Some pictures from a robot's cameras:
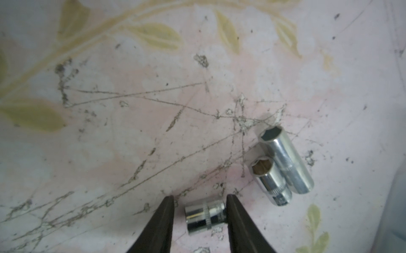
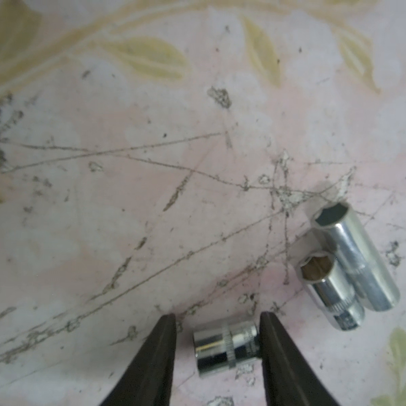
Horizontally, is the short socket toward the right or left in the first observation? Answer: Right
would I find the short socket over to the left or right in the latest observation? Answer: Right
